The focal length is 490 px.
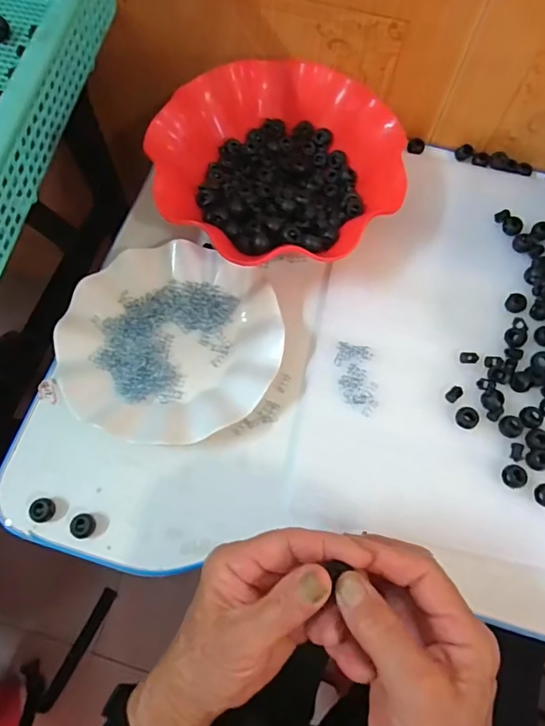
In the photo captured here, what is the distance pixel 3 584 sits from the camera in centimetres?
103.5

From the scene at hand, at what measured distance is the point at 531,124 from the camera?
1.587 feet

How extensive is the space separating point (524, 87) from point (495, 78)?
1.23 inches

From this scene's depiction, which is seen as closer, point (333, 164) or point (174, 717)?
point (174, 717)

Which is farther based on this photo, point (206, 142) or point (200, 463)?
point (206, 142)

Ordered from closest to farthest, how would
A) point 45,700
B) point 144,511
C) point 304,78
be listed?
point 144,511, point 304,78, point 45,700

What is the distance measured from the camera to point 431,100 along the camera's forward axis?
1.613ft

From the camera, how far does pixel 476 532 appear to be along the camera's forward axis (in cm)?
37.8

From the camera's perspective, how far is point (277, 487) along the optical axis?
15.30 inches

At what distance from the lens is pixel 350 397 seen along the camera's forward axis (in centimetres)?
40.4

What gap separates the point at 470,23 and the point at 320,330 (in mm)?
288

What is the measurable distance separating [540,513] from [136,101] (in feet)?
1.967

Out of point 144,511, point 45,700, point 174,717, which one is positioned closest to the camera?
point 174,717

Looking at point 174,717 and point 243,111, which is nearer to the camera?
point 174,717

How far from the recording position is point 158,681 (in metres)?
0.278

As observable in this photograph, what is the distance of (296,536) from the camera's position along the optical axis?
0.933ft

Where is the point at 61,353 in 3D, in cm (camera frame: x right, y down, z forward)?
(-17.3, -0.8, 40.2)

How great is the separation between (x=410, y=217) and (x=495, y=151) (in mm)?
135

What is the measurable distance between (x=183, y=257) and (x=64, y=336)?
12.5 centimetres

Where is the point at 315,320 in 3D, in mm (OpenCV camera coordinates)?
(40, -39, 446)

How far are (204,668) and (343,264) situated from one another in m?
0.341

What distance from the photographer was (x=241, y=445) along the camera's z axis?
39.8 cm

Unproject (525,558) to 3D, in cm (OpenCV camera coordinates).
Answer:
(19.2, 14.8, 37.1)
